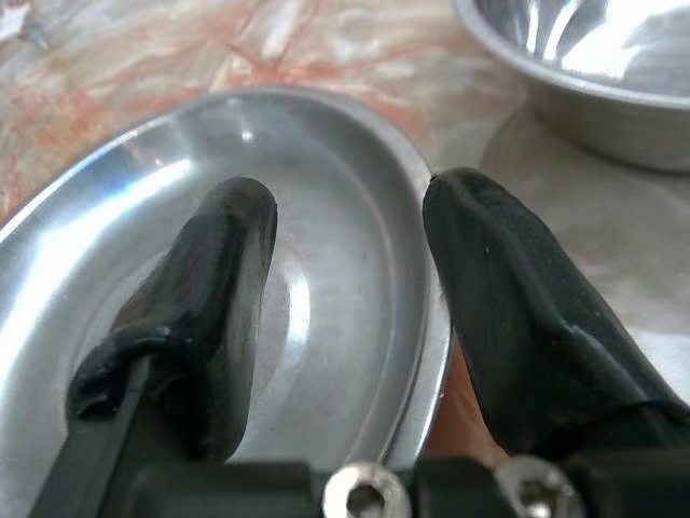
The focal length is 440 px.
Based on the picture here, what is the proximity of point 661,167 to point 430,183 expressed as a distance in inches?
2.84

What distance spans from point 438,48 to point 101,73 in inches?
10.00

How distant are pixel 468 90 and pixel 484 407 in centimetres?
12.6

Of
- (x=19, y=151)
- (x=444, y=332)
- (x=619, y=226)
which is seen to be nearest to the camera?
(x=444, y=332)

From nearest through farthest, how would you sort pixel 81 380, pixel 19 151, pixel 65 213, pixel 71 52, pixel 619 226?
pixel 81 380 → pixel 619 226 → pixel 65 213 → pixel 19 151 → pixel 71 52

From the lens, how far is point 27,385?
16.0cm

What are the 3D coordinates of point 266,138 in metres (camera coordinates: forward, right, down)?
(0.178, -0.032, -0.047)

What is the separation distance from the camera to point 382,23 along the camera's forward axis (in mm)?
220

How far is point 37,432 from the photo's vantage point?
150 millimetres

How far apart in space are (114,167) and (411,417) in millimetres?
177

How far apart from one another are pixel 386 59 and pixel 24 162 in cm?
21.9

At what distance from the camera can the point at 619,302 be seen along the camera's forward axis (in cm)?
10.9

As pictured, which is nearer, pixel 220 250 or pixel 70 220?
pixel 220 250

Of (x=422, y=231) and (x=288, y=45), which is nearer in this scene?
(x=422, y=231)

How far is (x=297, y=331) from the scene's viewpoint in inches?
5.33

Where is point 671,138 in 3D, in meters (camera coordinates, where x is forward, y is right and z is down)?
(0.102, 0.079, -0.027)

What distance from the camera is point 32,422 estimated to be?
15.2cm

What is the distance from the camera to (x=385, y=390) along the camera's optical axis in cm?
11.2

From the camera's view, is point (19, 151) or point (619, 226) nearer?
point (619, 226)

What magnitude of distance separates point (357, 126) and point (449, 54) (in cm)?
6.5

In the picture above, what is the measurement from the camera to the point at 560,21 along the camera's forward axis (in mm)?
168

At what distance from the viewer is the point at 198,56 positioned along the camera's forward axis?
10.72 inches

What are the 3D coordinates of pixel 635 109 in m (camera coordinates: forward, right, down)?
(0.091, 0.062, -0.031)
